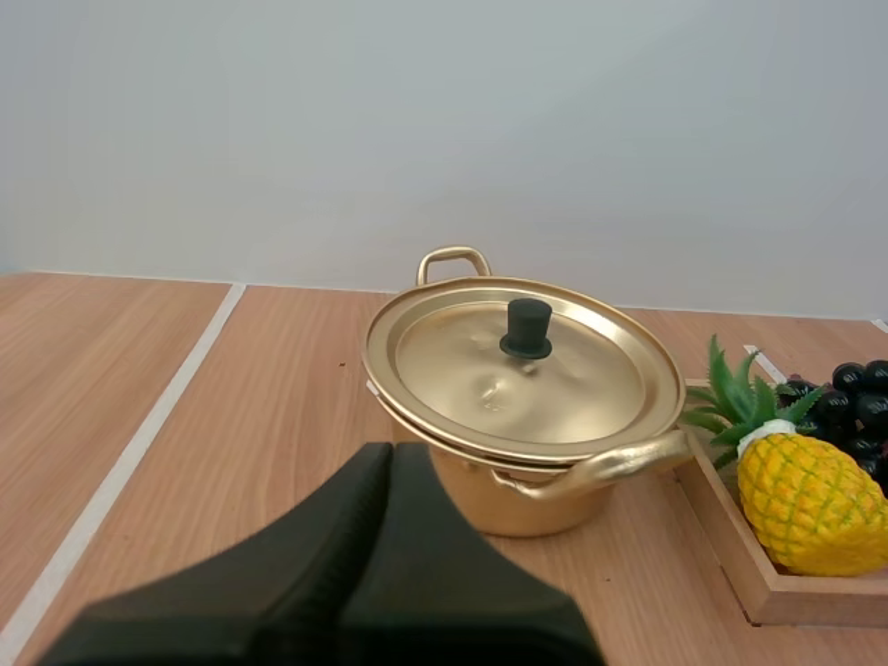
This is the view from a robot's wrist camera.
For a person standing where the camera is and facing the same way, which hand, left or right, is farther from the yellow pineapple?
left
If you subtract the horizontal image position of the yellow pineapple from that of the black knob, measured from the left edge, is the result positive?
no
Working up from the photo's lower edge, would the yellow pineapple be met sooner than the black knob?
yes
